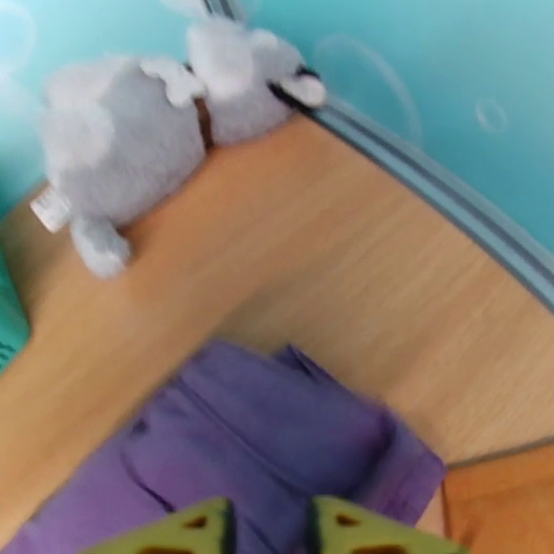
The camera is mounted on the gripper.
What lateral offset do the fingertips have to make up to be aligned with the trousers at x=261, y=448? Roughly is fine. left by 8 millimetres
how far do I still have to push forward to be even with the trousers at x=261, y=448
Roughly is fine. 117 millimetres
